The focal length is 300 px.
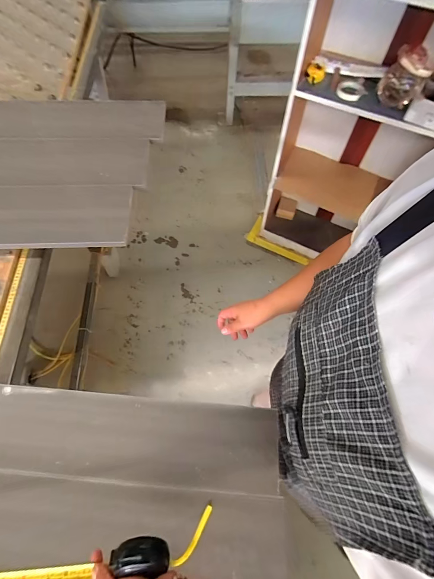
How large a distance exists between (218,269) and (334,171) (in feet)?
2.47

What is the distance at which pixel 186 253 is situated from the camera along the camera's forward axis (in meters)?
1.74

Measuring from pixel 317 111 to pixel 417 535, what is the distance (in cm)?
137.3

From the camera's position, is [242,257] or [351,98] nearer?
[351,98]

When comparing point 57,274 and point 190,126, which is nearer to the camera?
point 57,274

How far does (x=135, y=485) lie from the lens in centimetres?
50.3

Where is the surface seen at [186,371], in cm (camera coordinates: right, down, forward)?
(-14.9, 39.5, 143.7)

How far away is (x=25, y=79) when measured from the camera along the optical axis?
3.661 ft

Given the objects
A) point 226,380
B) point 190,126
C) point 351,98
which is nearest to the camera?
point 351,98

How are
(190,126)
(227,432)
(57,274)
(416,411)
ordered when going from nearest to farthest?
1. (416,411)
2. (227,432)
3. (57,274)
4. (190,126)

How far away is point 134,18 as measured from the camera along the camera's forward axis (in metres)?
1.67

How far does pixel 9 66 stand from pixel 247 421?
1486 millimetres

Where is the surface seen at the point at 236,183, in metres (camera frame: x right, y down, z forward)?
(0.133, -0.723, 2.022)

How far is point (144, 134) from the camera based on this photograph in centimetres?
91.8

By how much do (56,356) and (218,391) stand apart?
2.616ft

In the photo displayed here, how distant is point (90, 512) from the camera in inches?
18.93

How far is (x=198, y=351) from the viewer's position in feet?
4.82

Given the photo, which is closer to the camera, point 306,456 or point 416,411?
point 416,411

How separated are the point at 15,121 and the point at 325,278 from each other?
1.07 metres

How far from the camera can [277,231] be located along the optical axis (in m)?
1.80

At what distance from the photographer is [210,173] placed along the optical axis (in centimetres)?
206.2

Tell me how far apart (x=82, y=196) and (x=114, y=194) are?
90 mm

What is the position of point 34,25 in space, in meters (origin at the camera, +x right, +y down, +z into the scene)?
(-0.761, -1.095, 1.235)
